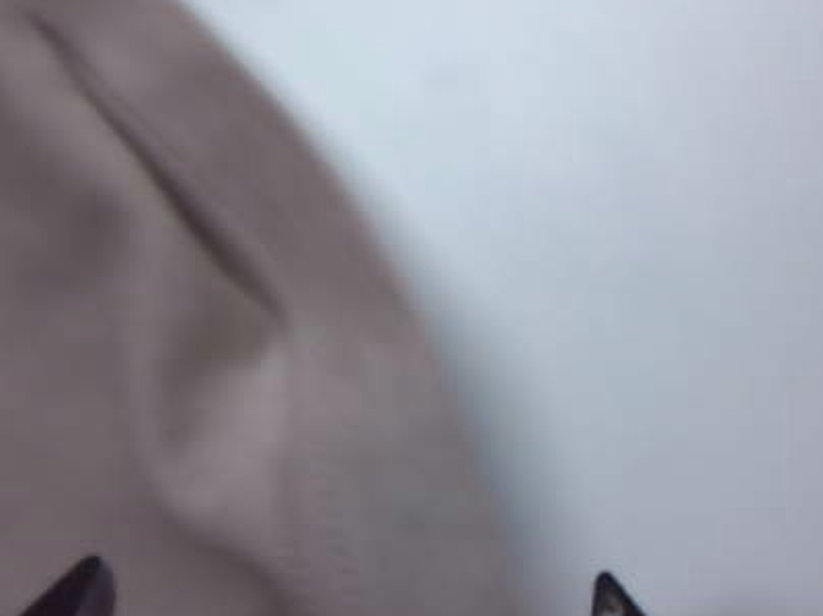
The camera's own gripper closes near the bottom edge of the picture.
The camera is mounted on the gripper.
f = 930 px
Is the fabric at (89, 315) rightward of where the gripper currently is?
[A] Yes
[B] No
B
